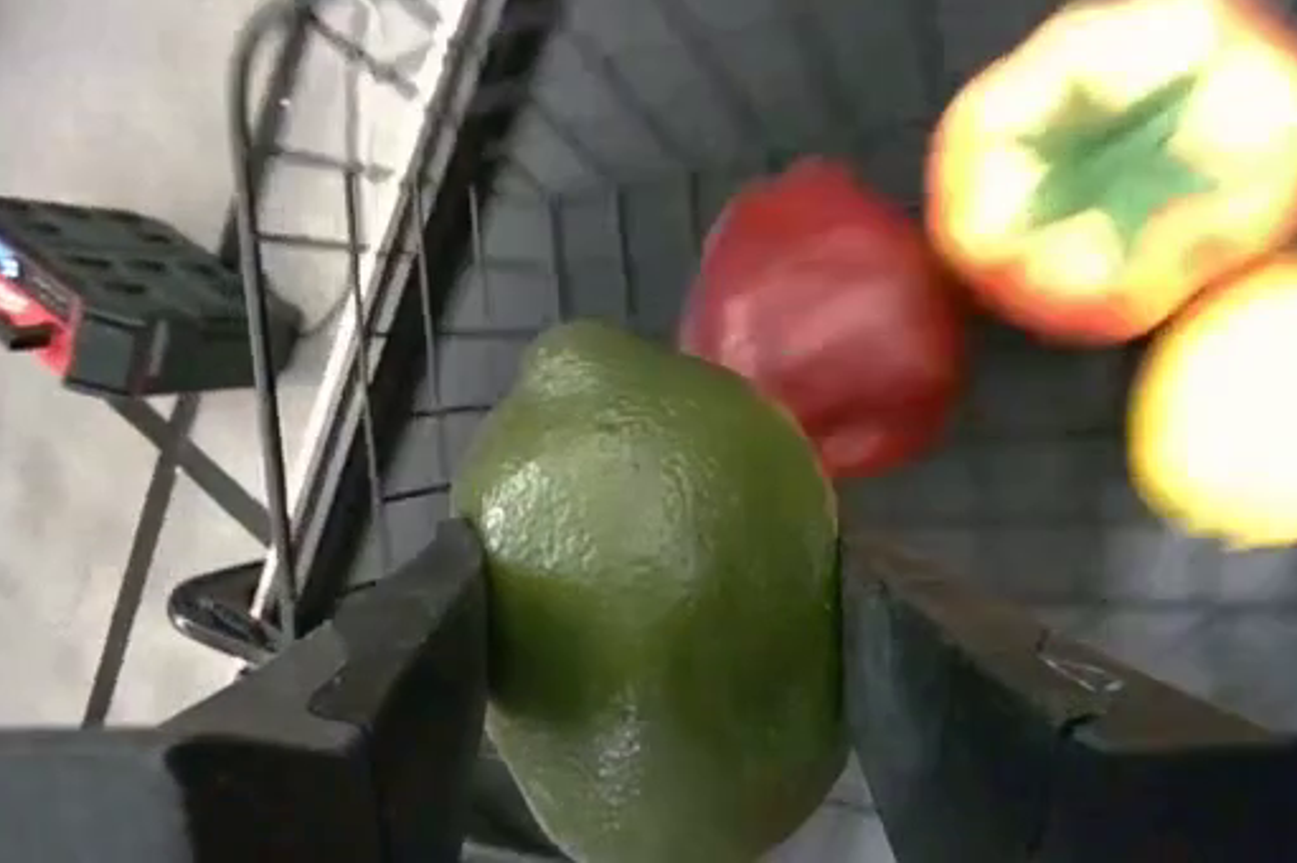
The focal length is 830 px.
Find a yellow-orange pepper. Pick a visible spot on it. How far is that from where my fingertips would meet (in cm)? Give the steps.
Where the fingertips would meet: at (662, 558), depth ≈ 11.0 cm
Yellow-orange pepper: at (1133, 151), depth ≈ 17.5 cm
Forward = object depth - fingertip depth = 17.5 - 11.0 = 6.5 cm
Right of the fingertips ≈ 10.8 cm
Down from the fingertips ≈ -7.6 cm
Distance = sqrt(forward^2 + right^2 + down^2) = sqrt(6.5^2 + 10.8^2 + (-7.6)^2) = 14.7 cm
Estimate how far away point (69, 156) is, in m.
1.907
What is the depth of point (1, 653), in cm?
213.4
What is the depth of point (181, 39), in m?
1.694
